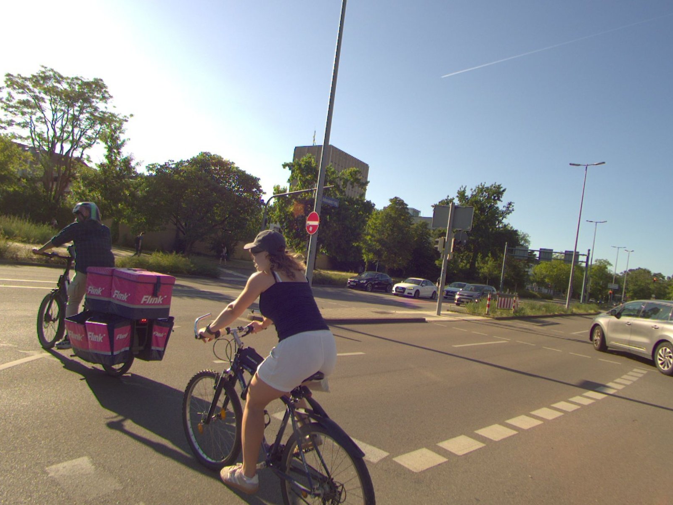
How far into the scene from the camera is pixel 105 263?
4583 mm

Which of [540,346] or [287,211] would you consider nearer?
[540,346]

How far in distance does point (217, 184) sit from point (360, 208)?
17.9m

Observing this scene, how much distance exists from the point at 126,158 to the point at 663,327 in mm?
21215

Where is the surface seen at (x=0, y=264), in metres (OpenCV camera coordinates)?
(-13.46, 0.46, 16.57)

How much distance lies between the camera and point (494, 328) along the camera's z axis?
15.1 metres

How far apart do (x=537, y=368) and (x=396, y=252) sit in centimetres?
5161

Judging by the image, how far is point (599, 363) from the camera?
1006 cm

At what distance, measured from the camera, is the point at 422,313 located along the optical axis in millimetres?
17767

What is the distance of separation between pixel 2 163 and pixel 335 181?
120ft

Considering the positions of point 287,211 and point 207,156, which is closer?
point 207,156

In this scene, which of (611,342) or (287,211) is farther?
(287,211)

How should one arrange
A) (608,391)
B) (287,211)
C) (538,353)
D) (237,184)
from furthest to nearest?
(287,211) > (237,184) > (538,353) > (608,391)

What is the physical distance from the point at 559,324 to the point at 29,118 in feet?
172

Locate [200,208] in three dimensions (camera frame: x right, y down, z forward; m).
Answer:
(-9.14, -2.82, 27.90)

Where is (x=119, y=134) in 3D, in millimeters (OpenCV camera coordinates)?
(-10439, -5461, 20087)

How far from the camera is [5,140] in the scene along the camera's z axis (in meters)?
48.1

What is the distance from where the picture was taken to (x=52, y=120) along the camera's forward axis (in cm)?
4423

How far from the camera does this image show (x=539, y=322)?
67.4 feet

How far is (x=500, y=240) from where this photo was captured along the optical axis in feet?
238

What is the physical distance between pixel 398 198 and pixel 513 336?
4732 centimetres

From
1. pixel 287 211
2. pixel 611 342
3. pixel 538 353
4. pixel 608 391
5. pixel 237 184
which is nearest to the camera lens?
pixel 608 391

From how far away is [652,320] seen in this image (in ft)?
33.4
